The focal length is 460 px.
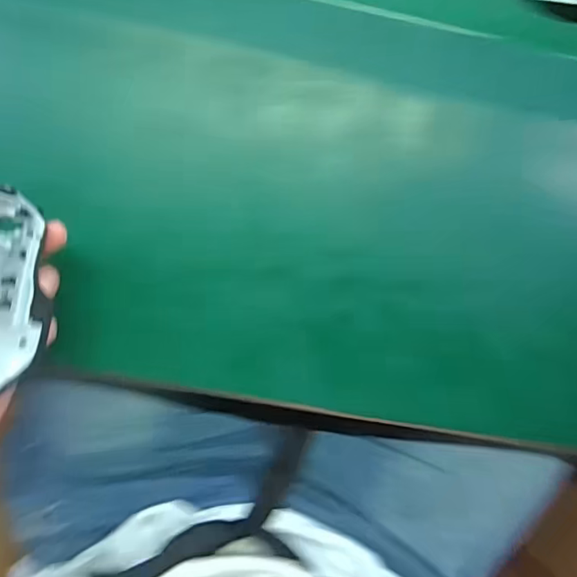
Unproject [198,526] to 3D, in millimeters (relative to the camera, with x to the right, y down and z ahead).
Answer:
(-66, 165, 364)

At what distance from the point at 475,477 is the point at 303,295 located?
23.5 cm

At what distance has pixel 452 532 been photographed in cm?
44.7

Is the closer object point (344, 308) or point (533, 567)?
point (344, 308)

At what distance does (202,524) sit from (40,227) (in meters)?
0.244

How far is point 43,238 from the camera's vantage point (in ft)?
0.818

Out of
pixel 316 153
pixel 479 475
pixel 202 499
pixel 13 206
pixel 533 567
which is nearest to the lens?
pixel 13 206

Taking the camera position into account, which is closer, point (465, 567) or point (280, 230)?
point (280, 230)

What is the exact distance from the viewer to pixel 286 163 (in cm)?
34.1

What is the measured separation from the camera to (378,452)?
461 millimetres

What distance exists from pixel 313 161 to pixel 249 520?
270mm

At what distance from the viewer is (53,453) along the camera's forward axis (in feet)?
1.325

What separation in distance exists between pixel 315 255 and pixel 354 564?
23.5cm

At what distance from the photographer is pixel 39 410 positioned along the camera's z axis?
0.405 metres

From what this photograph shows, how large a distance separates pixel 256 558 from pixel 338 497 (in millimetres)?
128

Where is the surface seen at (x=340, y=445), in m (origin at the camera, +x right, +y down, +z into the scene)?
(0.046, 0.141, 0.471)

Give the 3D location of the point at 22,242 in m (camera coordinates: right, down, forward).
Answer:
(-0.151, -0.027, 0.252)

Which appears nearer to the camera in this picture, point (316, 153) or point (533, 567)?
point (316, 153)

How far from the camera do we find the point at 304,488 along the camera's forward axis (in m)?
0.446

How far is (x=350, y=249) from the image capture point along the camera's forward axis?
344mm

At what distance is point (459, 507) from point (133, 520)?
10.69 inches

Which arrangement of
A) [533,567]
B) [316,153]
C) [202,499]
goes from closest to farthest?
[316,153] < [202,499] < [533,567]

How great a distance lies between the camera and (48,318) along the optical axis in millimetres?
263
